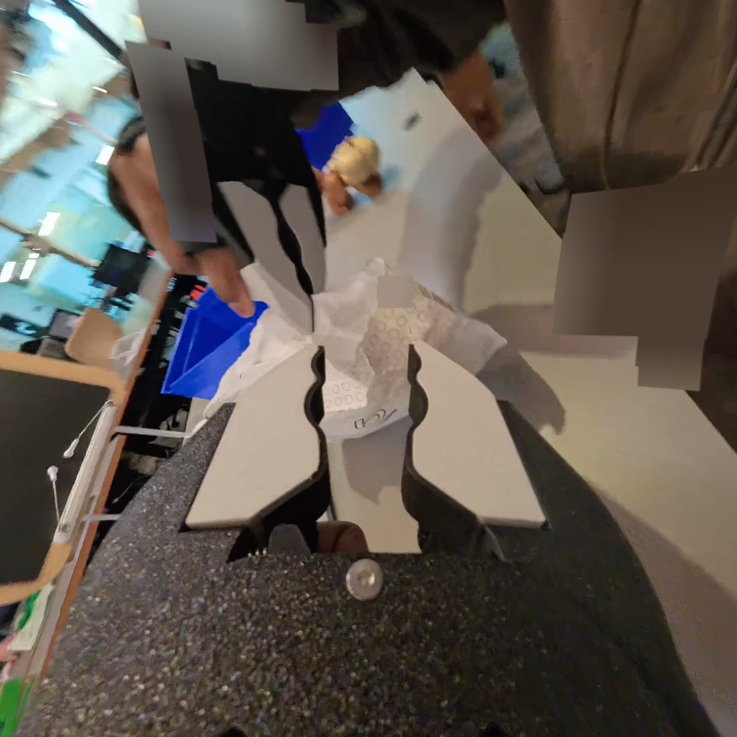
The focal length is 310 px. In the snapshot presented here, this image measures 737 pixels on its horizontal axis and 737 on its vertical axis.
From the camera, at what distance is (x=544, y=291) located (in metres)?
0.284

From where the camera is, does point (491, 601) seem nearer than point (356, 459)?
Yes

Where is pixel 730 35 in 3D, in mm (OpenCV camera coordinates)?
(170, -157, 145)

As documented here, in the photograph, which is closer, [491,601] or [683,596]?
[491,601]

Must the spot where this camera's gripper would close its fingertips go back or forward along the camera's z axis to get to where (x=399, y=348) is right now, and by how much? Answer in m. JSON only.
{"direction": "forward", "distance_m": 0.035}

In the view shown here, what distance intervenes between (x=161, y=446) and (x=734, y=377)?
2.332m

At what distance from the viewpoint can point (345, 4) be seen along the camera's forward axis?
132mm

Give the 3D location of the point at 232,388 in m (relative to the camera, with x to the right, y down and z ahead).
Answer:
(-0.104, 0.015, 0.236)

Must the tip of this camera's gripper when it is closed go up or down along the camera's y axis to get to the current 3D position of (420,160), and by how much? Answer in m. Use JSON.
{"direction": "up", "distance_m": 0.328}

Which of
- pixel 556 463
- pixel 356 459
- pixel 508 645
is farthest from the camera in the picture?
pixel 356 459

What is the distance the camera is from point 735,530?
165 millimetres

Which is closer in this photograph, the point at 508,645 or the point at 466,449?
the point at 508,645

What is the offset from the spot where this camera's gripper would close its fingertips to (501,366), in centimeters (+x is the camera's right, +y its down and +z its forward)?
(12.2, 0.7, 13.8)

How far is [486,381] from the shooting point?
0.286 meters

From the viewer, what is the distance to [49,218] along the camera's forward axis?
195.83 inches

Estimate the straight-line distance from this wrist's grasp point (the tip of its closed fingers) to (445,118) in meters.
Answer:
0.548

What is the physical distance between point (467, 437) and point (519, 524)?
0.078ft

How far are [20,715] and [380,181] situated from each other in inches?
73.99

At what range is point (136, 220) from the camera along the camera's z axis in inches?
7.50

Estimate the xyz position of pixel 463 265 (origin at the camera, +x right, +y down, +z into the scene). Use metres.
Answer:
(0.110, -0.119, 0.358)

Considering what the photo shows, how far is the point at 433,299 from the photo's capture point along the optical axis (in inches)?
7.30

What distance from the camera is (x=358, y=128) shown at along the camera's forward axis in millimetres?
853

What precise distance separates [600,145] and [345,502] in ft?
1.250

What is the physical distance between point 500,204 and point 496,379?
0.217 metres

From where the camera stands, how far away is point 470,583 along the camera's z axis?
0.049 m

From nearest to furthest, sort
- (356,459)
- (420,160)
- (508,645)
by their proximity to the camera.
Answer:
1. (508,645)
2. (356,459)
3. (420,160)

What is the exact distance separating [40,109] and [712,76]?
7.562m
